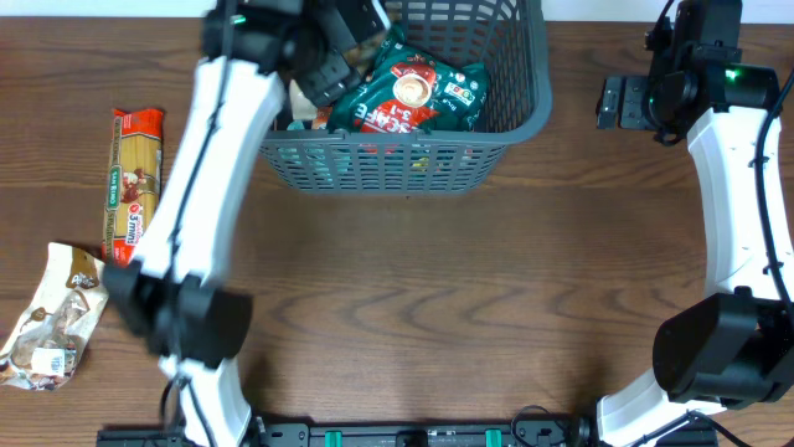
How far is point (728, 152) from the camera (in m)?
0.488
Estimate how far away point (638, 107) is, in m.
0.699
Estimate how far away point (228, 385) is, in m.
0.605
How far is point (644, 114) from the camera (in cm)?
69.6
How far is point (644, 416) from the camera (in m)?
0.584
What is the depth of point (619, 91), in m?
0.719
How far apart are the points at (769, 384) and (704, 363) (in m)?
0.068
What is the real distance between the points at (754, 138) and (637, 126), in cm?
21.7
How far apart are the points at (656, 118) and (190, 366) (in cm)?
57.3
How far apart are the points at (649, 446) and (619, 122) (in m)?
0.388
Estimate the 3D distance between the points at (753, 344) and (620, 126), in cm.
31.9
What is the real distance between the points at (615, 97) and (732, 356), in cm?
38.2
